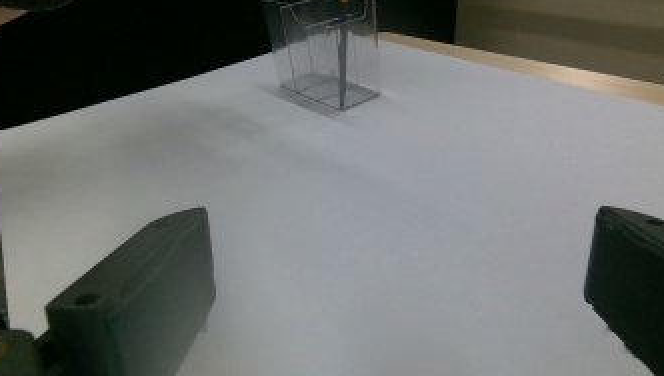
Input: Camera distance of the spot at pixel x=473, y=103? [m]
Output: 0.427
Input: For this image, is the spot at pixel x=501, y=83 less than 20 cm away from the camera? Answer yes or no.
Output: no
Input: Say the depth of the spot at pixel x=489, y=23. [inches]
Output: 60.6
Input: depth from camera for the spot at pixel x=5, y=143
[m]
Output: 0.513
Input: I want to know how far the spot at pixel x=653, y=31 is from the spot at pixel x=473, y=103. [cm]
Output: 116.0
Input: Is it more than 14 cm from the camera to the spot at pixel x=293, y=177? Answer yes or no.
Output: yes
